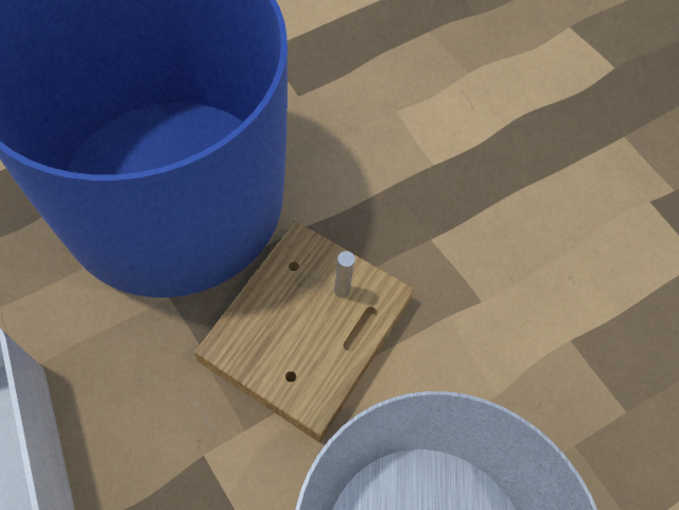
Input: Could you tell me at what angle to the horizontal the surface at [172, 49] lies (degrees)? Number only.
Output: 88
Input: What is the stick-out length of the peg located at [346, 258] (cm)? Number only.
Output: 3.3
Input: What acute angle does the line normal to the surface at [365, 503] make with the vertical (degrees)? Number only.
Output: 0
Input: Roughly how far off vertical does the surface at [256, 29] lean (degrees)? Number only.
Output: 1
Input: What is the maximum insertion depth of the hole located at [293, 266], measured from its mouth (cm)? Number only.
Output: 0.6
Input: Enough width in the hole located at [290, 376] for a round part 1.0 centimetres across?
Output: nope
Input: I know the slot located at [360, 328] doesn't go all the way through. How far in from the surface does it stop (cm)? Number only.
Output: 0.6
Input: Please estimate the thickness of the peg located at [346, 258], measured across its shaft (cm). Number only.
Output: 0.7
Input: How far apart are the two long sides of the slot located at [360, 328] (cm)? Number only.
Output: 0.6
